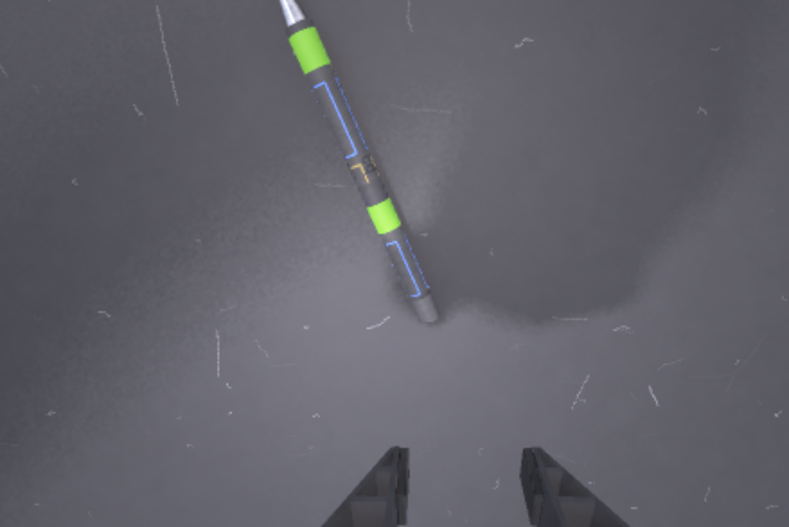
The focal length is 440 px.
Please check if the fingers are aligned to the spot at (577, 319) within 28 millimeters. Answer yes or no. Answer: No
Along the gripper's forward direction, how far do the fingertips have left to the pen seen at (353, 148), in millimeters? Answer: 48 millimeters ahead.
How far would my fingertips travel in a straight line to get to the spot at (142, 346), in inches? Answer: Distance is 5.5 inches.
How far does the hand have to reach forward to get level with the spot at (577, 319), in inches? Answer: 2.2 inches forward.
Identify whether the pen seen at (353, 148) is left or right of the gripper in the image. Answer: I'd say left.
